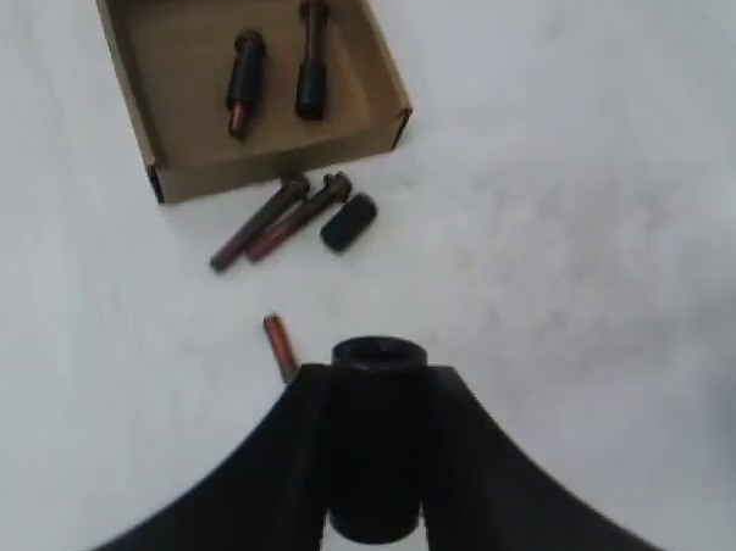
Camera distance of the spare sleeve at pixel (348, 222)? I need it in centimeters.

I'd say 35 cm.

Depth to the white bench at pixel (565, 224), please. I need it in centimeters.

39 cm.

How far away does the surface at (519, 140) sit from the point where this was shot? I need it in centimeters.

Its depth is about 41 cm.

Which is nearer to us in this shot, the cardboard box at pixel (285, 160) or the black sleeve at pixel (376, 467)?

The black sleeve, by the look of it.

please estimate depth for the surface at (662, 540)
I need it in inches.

I'd say 13 in.

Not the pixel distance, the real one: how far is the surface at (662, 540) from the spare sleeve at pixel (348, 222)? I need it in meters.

They're about 0.24 m apart.

